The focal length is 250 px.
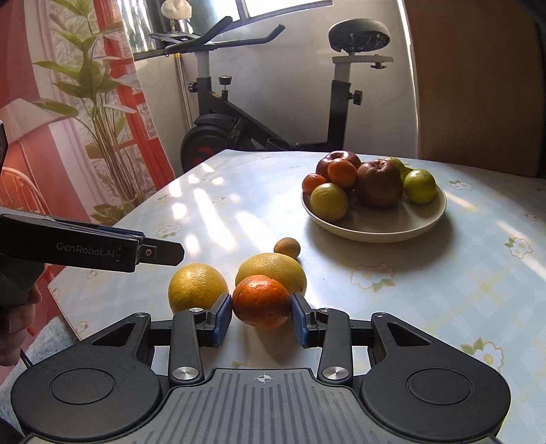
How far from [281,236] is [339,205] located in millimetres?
81

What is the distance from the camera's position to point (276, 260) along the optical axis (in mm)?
197

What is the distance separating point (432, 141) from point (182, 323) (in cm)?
55.6

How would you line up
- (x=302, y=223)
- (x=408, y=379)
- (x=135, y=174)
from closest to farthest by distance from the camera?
(x=408, y=379), (x=302, y=223), (x=135, y=174)

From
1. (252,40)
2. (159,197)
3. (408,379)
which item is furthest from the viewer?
(252,40)

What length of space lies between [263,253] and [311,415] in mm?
164

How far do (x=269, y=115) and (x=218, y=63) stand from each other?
0.419 meters

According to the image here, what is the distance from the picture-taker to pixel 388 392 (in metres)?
0.046

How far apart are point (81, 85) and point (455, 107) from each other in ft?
3.274

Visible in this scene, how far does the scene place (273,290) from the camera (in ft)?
0.443

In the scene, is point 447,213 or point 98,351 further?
point 447,213

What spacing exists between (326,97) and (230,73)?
520 millimetres

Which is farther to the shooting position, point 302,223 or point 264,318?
point 302,223

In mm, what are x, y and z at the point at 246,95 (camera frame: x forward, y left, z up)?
(1166, 79, 737)

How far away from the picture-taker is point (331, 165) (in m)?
0.296

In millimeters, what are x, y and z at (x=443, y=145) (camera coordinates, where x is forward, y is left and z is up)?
(403, -376, 192)

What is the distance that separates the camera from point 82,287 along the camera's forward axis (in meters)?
0.319

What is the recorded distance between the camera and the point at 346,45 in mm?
571

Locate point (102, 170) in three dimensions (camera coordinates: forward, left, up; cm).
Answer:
(69.3, 52.0, 22.3)

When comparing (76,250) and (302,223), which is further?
(302,223)

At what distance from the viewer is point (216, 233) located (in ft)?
1.168

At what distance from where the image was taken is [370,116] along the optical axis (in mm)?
954

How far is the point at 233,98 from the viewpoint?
1208 millimetres
